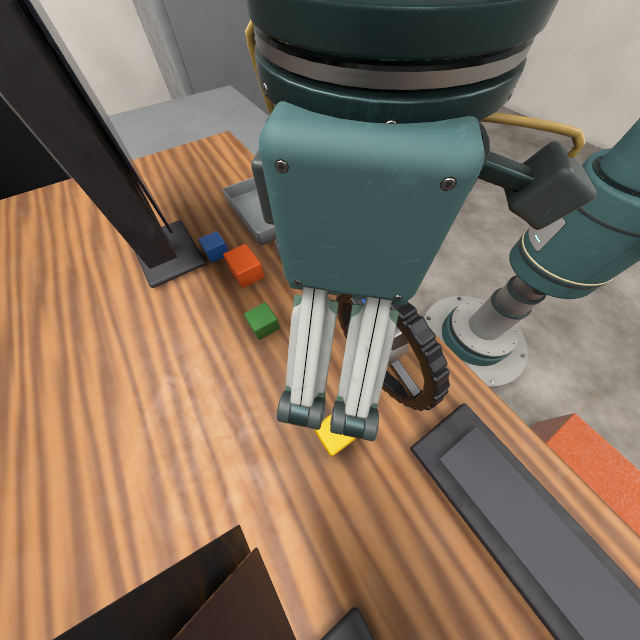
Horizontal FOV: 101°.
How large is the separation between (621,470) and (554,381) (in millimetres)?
473

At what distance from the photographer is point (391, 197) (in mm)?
79

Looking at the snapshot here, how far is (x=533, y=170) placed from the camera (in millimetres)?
115

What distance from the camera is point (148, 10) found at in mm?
1524

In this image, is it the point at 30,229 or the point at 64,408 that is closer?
the point at 64,408

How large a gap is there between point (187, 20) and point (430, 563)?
253.6cm

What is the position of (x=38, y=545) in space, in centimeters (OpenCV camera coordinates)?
(-47.2, 37.8, 43.6)

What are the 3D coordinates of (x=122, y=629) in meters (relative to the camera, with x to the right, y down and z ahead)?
(-0.080, 0.125, 0.105)

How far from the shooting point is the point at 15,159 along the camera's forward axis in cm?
161.4

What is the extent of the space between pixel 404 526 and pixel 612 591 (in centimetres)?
29.3

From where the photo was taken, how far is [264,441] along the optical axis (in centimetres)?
51.4

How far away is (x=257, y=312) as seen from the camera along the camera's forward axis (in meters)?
0.61

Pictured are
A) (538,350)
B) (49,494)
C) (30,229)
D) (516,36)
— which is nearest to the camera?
(516,36)

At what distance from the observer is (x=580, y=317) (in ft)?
5.11

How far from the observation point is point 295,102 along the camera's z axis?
76 mm

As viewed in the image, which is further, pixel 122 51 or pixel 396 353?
pixel 122 51

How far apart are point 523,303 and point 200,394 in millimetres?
1209

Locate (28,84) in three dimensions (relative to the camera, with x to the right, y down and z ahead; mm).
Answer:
(-278, -225, 248)

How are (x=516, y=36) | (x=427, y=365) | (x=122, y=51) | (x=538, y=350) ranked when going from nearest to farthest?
(x=516, y=36) → (x=427, y=365) → (x=538, y=350) → (x=122, y=51)

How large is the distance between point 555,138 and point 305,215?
12.799ft

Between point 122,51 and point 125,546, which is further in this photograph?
point 122,51

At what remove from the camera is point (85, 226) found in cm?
83.8

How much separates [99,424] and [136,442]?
94 mm
